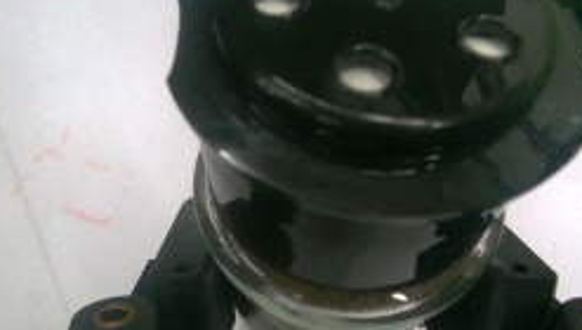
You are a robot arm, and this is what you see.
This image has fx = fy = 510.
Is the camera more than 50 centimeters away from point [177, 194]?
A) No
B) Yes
A) No
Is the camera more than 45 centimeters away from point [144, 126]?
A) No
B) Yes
A) No
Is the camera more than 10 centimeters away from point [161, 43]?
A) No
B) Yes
B) Yes
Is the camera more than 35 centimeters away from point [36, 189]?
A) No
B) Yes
A) No
